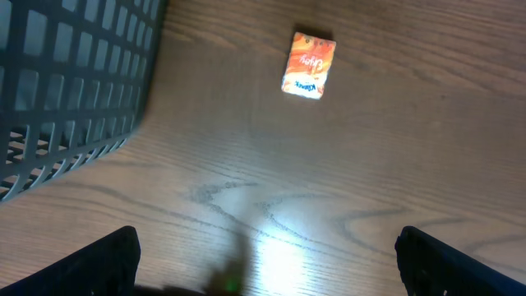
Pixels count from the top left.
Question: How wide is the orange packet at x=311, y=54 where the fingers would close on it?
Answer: 5.1 cm

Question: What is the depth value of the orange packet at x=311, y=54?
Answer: 33.4 cm

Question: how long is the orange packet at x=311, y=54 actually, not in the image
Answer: 7.3 cm

